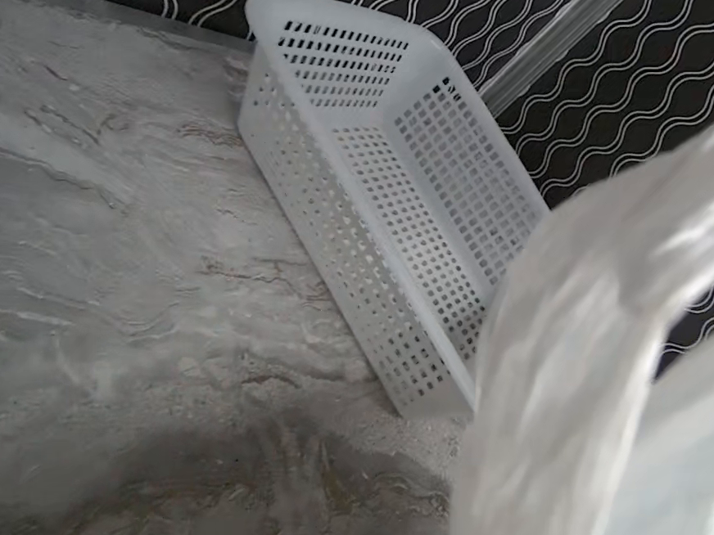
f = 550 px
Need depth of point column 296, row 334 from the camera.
I'd say 16.8in.

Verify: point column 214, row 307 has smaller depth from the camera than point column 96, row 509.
no

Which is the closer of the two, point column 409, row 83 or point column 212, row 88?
It's point column 212, row 88.

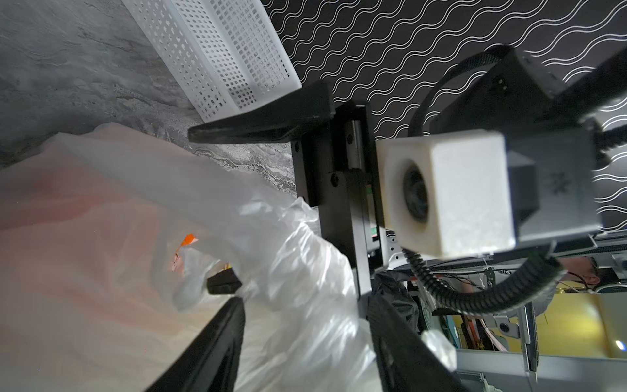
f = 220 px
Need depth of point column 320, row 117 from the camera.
I'd say 4.9in.

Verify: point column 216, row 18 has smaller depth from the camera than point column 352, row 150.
no

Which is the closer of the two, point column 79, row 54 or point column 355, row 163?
It's point column 355, row 163.

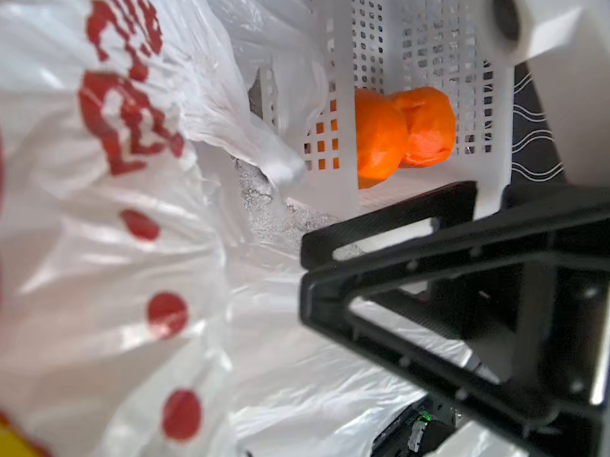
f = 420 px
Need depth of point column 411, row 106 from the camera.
I'd say 15.7in.

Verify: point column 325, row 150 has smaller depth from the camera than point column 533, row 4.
no

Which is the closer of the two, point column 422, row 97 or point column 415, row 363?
It's point column 415, row 363.

